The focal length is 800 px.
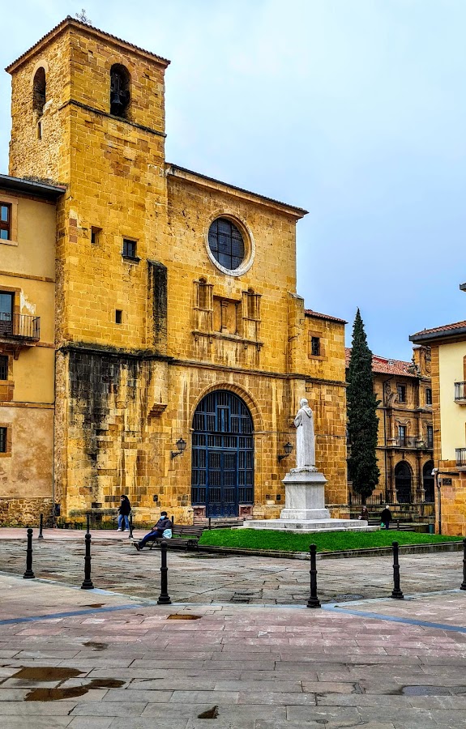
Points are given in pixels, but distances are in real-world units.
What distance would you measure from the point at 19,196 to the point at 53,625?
24820 millimetres

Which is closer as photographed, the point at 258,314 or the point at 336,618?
the point at 336,618

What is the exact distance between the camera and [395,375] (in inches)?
2522

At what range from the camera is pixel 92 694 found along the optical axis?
23.2 feet

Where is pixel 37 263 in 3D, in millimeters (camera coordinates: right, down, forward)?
(-7916, -4089, 32375)

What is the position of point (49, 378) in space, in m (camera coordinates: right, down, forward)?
(-7.33, 0.57, 31.98)

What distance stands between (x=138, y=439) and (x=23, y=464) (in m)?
4.99

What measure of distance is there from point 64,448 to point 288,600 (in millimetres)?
19539

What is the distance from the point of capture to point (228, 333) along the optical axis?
38.5 metres

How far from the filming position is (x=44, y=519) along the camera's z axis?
102ft

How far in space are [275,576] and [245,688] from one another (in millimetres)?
9301

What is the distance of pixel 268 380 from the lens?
39625 millimetres

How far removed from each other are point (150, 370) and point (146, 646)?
987 inches

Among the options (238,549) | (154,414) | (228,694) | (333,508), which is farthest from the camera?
(333,508)

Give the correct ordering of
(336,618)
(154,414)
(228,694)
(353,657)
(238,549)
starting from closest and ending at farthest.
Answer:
(228,694), (353,657), (336,618), (238,549), (154,414)

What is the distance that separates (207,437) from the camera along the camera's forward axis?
36906mm

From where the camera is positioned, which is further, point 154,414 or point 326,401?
point 326,401

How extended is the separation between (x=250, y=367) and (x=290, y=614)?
27484 mm

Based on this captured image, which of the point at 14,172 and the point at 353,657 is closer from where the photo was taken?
the point at 353,657

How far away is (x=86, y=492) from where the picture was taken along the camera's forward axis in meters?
31.3

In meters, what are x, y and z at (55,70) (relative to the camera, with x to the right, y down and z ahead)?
(-7.67, -12.70, 34.53)

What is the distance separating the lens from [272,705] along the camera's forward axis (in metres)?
6.78

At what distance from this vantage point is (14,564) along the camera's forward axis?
1764 cm
